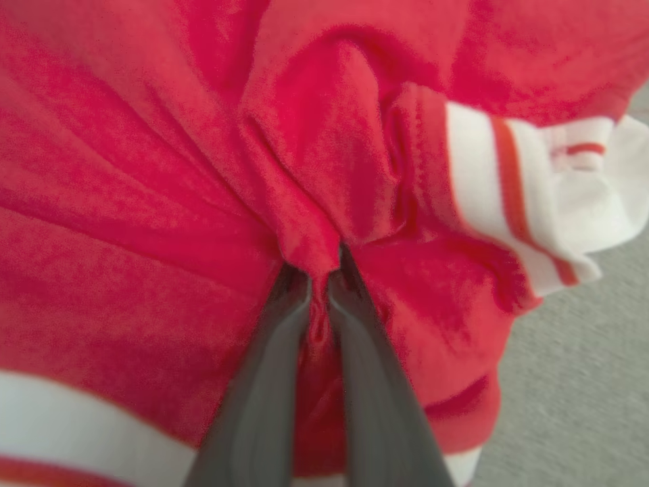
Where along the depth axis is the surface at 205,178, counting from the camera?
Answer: 3.6 inches
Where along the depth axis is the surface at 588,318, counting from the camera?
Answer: 4.5 inches
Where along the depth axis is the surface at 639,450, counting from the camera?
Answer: 4.3 inches
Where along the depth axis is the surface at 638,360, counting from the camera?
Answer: 4.6 inches
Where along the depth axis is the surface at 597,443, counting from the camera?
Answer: 4.1 inches
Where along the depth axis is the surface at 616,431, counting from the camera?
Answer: 4.2 inches
